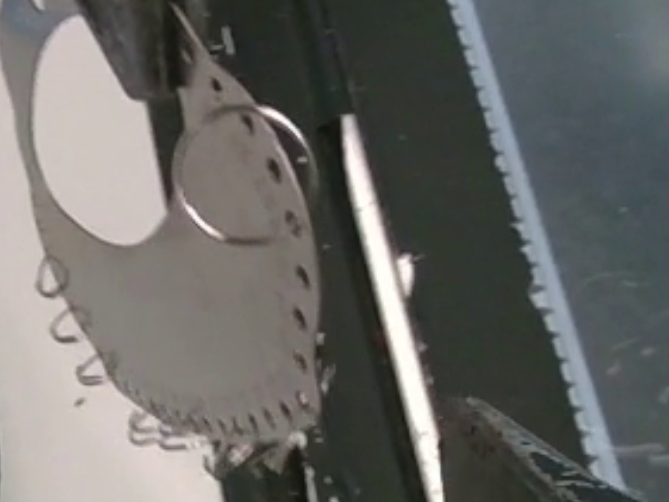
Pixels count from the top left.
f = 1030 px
How far back from the lens is pixel (548, 424)? -> 17.3 inches
How far back from the lens is pixel (317, 136)? -> 18.9 inches
How far back from the lens is pixel (579, 448)? -> 17.2 inches
